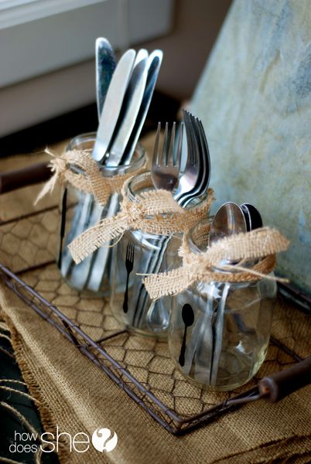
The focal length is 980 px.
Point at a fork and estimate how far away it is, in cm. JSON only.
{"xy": [181, 196], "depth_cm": 81.3}
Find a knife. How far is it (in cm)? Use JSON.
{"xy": [117, 153], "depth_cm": 86.4}
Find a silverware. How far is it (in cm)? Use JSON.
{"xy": [131, 142], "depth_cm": 85.6}
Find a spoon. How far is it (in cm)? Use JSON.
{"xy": [217, 231], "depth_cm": 78.1}
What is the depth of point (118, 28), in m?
1.146
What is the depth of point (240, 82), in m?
0.961
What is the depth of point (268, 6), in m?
0.925
